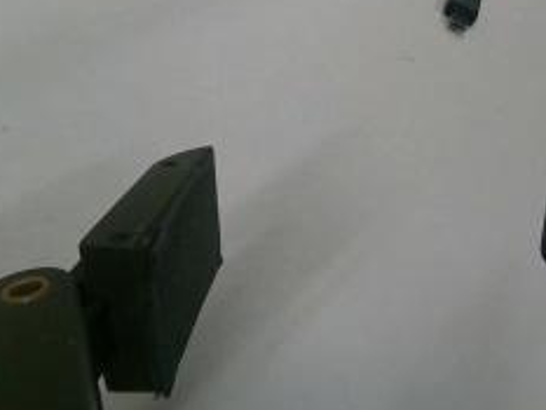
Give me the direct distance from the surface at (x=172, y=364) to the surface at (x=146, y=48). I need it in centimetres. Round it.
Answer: The distance is about 12 cm.
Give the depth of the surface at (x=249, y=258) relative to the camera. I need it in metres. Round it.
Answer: I'd say 0.14 m.
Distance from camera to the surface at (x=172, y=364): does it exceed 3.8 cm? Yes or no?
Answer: Yes
